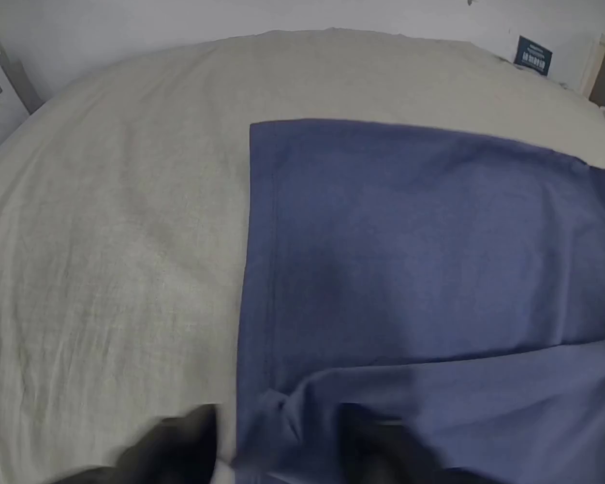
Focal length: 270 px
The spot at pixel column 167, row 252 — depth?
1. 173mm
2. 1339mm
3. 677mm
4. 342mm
1.
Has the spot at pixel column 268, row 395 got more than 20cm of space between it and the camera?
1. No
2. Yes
1.
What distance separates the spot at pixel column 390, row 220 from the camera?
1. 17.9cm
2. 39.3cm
1.
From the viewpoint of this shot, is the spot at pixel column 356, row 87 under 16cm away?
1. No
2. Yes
1.
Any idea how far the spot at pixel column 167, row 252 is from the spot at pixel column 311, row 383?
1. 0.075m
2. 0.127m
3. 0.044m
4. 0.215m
2.
